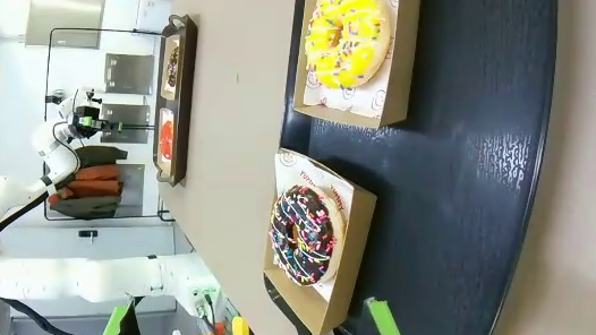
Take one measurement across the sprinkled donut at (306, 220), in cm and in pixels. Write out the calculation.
Actual size ~ 9.1 cm
Edges: (300, 284), (311, 188)
Size in pixels = sqrt((311 - 300)**2 + (284 - 188)**2) = 97 px
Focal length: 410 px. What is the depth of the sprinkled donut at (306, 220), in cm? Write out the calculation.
Distance from the camera = focal length * actual size / size in pixels = 410 * 9.1 / 97 = 38.5 cm
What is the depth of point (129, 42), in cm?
394.2
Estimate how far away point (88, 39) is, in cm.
378.6
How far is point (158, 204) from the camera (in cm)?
443.8
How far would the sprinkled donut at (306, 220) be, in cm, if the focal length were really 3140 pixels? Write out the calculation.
Distance from the camera = focal length * actual size / size in pixels = 3140 * 9.1 / 97 = 294.6 cm
